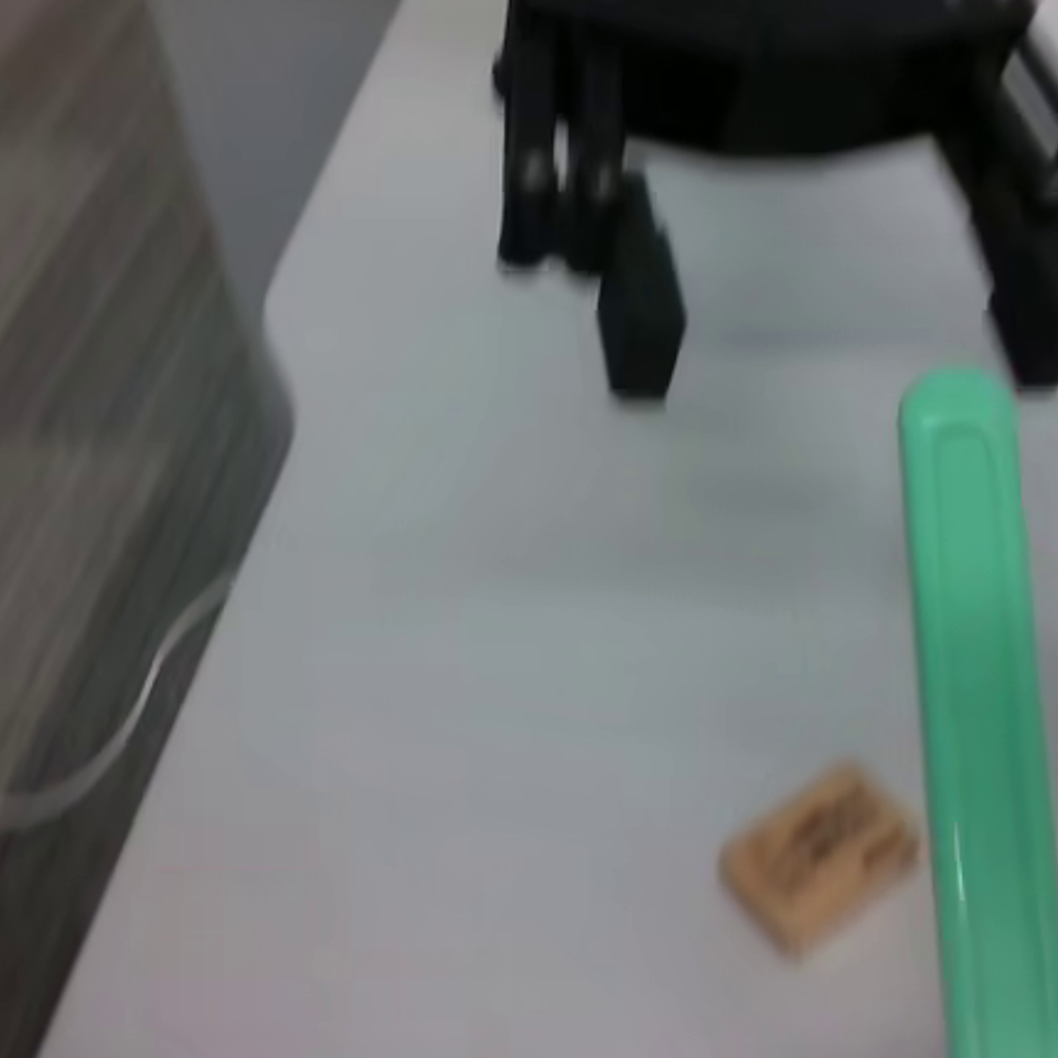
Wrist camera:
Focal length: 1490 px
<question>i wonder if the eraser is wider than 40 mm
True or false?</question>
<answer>False</answer>
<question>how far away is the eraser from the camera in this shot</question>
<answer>About 274 mm</answer>
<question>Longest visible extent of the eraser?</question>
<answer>About 35 mm</answer>
